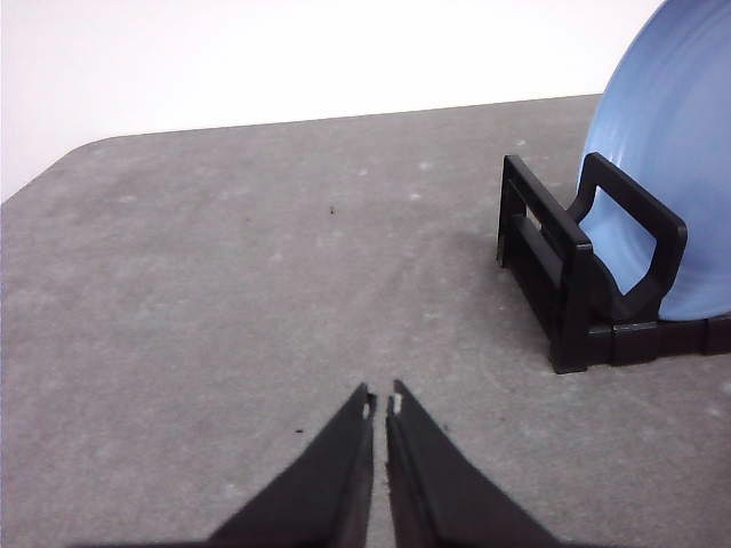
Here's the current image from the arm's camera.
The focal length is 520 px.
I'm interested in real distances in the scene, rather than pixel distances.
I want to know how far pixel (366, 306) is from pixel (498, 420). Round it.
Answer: 12 cm
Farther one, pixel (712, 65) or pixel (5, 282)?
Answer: Pixel (5, 282)
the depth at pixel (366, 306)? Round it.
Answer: 35 cm
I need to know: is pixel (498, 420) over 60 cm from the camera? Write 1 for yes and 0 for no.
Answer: 0
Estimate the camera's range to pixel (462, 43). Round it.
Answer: 66 cm
